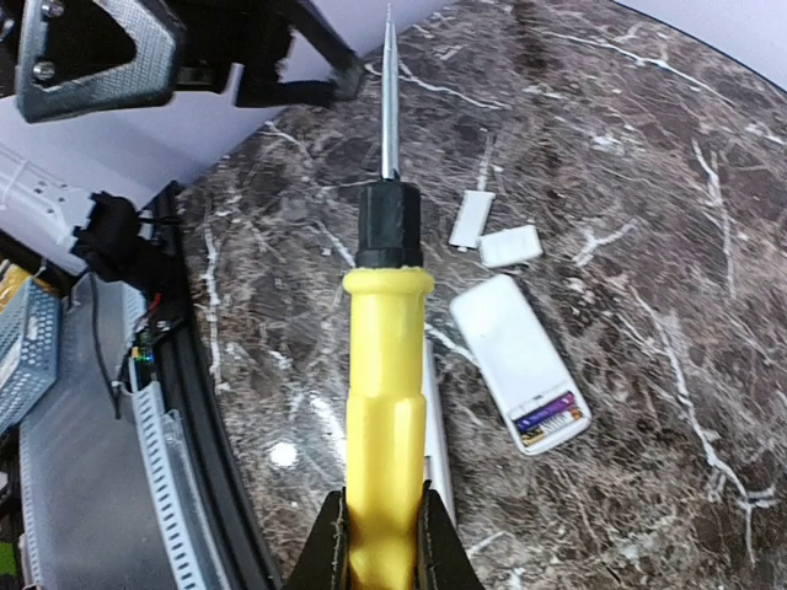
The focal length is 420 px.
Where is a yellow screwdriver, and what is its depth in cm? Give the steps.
Position in the image: (389, 285)
Edges: (352, 298), (424, 298)
Span in pixels = 424 - 352 = 72 px
True span ≈ 1.5 cm
Distance from the camera = focal length * true span / span in pixels = 420 * 1.5 / 72 = 8.8 cm
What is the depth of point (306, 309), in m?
0.40
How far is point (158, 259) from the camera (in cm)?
48.2
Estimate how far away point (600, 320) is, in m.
0.29
